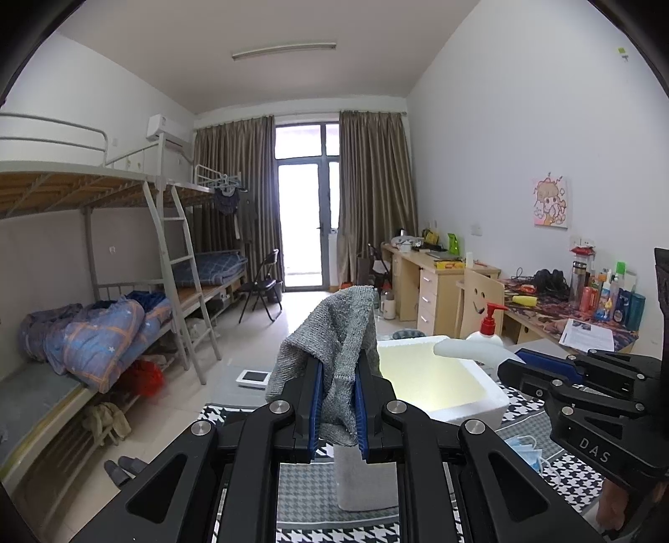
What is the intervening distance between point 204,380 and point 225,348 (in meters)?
0.571

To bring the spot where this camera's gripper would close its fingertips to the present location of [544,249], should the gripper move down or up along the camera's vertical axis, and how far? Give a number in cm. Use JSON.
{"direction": "up", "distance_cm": 29.0}

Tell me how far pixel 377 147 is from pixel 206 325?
3.191m

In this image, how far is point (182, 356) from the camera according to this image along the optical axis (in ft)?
5.682

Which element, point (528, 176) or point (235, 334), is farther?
point (235, 334)

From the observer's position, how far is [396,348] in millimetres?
342

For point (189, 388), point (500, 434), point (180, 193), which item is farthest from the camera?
point (180, 193)

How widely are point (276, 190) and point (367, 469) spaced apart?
3.734m

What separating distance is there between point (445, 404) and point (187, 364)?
201.5 cm

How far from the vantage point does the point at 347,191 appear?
3.424m

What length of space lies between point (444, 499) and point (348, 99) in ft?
14.056

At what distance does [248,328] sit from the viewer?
8.422 ft

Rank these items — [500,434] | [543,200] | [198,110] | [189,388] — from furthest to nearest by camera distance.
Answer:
1. [198,110]
2. [189,388]
3. [543,200]
4. [500,434]

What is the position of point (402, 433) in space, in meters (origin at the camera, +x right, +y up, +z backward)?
(0.020, -0.043, -0.068)

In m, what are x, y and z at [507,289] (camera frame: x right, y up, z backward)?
(0.888, 0.010, -1.122)

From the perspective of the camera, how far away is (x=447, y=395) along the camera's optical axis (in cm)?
31.1

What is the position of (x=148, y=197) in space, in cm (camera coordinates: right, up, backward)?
(-120.4, 60.1, -125.2)

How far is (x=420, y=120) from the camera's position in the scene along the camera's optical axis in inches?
109.77

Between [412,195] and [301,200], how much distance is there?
1634mm

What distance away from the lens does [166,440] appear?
101.5 cm

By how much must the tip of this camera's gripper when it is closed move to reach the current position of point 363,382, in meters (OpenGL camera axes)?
(0.010, 0.001, 0.039)

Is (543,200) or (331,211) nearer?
(543,200)

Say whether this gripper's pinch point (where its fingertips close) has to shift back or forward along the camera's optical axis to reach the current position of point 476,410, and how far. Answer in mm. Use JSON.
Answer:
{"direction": "forward", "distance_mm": 64}

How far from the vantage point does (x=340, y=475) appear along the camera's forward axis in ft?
0.669

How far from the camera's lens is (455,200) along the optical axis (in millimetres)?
2299

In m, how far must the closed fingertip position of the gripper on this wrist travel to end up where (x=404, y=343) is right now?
0.238

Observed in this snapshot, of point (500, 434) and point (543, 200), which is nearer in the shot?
point (500, 434)
